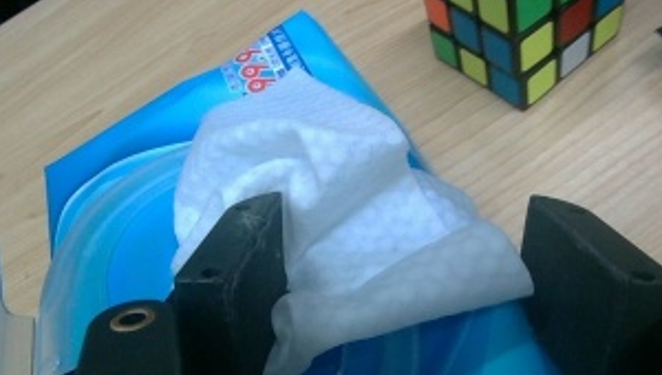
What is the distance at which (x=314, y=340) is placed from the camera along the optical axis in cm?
9.1

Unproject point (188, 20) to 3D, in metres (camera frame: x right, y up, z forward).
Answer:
(-0.093, 0.109, 0.327)

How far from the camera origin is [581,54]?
7.50 inches

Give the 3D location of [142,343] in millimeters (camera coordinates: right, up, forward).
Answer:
(-25, -20, 63)

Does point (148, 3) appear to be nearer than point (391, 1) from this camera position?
No

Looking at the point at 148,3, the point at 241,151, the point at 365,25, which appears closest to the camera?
the point at 241,151

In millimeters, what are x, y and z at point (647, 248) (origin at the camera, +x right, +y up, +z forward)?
(103, -20, 148)

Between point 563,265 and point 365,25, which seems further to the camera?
point 365,25

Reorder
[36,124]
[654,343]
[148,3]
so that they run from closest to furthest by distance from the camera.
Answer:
[654,343] < [36,124] < [148,3]

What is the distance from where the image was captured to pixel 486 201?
17.8 centimetres

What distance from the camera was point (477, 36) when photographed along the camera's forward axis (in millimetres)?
185

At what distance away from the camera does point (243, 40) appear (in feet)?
0.959

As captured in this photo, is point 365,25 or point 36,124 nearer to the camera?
point 365,25

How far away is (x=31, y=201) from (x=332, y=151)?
242 mm

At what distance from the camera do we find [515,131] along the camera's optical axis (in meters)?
0.191

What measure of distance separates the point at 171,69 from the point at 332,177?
23.0 cm

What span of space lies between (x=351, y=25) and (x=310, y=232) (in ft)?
0.602

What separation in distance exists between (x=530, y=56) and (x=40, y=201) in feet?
0.863

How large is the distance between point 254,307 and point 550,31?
151 millimetres

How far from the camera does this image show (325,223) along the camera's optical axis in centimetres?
11.0

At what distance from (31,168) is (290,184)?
254 mm

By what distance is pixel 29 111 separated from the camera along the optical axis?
1.106 ft

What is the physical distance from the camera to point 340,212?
0.362ft
